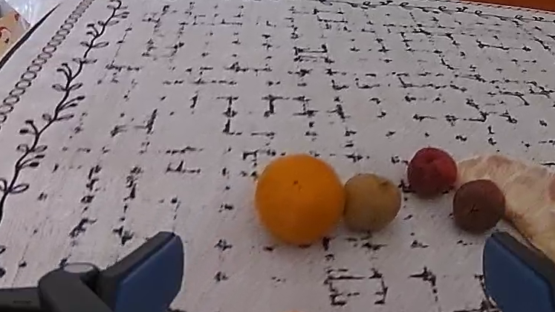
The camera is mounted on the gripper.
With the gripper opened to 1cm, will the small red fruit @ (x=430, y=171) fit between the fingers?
nope

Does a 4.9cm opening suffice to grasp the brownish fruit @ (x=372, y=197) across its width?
yep

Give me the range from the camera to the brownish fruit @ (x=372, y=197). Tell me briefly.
24.5cm, roughly.

